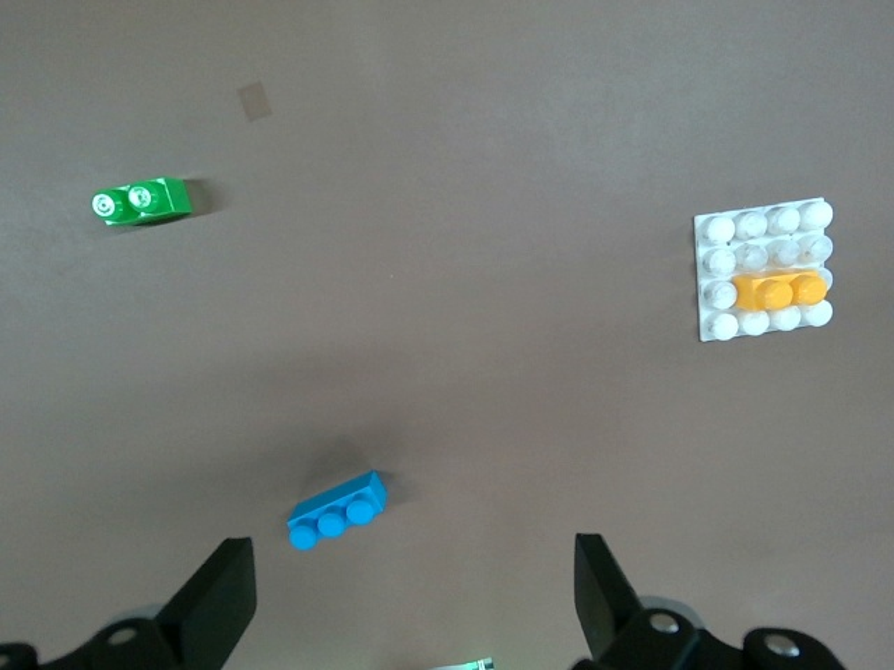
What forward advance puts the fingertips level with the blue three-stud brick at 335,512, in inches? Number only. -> 14.1
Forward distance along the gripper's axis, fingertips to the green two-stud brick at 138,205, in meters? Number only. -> 0.311
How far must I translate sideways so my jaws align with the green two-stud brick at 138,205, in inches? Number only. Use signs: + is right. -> -10.2
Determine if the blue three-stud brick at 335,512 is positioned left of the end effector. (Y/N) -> Y
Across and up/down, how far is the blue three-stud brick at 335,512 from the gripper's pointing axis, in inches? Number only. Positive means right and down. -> -4.1, 5.5
